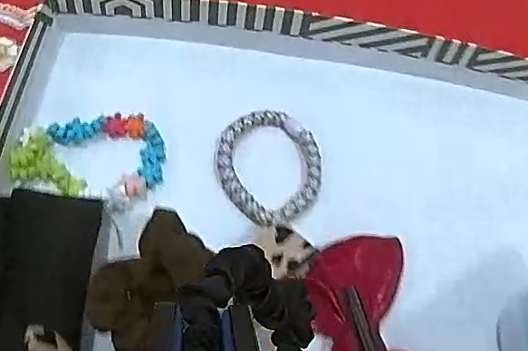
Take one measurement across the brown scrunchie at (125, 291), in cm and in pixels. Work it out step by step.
True size ≈ 5.3 cm
Opposite edges: (101, 330), (194, 235)
Apparent size = √((194 - 101)² + (330 - 235)²) = 133 px
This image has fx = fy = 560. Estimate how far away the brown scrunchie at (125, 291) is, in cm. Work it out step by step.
Depth = focal length · true size / apparent size = 560 · 5.3 / 133 = 22.3 cm
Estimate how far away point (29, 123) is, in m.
0.291
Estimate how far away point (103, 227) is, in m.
0.260
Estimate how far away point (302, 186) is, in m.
0.277
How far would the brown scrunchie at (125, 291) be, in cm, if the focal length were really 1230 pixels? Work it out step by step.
Depth = focal length · true size / apparent size = 1230 · 5.3 / 133 = 49.0 cm
